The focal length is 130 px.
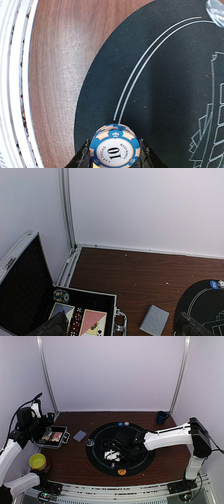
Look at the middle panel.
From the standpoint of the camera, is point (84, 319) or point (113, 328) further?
point (84, 319)

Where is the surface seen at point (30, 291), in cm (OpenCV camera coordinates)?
(-20.4, 9.7, 27.5)

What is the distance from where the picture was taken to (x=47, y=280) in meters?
0.368

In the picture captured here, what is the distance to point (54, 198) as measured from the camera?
16.62 inches

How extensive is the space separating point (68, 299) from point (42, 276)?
0.355 feet

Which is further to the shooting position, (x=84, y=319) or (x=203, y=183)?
(x=203, y=183)

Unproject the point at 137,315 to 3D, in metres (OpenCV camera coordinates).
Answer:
(0.077, 0.195, 0.366)

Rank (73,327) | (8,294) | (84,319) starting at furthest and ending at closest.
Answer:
(84,319), (73,327), (8,294)

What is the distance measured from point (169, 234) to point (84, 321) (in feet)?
1.627

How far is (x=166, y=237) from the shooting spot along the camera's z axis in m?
0.572

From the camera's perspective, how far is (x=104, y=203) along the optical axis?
1.659 feet

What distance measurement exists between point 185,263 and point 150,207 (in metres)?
0.305

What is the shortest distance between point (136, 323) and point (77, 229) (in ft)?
1.520

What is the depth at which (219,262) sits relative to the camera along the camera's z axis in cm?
56.8

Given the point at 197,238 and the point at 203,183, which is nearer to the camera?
the point at 203,183

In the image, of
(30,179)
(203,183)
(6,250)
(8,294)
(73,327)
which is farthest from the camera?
(203,183)

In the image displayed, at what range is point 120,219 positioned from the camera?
1.788ft

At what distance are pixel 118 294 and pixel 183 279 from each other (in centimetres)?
27.6

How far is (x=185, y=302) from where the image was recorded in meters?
0.392

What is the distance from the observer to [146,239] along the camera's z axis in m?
0.593

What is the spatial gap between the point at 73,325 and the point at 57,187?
0.457 m

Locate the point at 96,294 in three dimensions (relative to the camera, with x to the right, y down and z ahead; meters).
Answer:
(-0.049, 0.128, 0.386)

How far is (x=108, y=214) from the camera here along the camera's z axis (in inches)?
21.08
